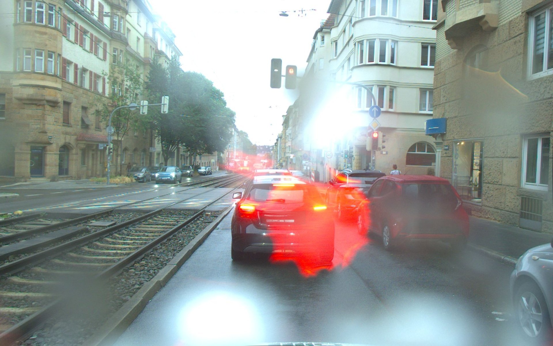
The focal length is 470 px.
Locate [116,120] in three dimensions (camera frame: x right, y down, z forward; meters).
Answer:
(-13.75, -3.93, 38.83)

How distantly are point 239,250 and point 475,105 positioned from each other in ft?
37.3

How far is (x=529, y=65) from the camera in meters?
12.7

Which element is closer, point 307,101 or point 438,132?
point 438,132

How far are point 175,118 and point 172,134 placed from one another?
2.50m

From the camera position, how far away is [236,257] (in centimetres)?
771

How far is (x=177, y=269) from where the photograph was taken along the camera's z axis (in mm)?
6948

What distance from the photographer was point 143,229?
1239 cm

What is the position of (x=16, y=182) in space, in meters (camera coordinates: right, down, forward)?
(-19.23, 0.83, 33.81)

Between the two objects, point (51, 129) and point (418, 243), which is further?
point (51, 129)

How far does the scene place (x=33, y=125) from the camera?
33711 mm

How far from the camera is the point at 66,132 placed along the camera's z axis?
122 feet

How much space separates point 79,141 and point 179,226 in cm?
2998

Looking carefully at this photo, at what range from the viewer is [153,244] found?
9.17m

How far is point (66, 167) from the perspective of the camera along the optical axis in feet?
127

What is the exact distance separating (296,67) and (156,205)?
29.4ft

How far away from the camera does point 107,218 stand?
14790 mm

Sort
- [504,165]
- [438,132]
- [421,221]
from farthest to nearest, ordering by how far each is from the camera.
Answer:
[438,132], [504,165], [421,221]

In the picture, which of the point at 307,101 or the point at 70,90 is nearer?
the point at 70,90

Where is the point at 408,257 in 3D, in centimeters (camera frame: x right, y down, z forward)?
(240, 156, 877)

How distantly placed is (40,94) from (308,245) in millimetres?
32019

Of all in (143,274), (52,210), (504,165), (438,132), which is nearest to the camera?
(143,274)

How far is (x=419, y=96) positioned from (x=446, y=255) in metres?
27.7
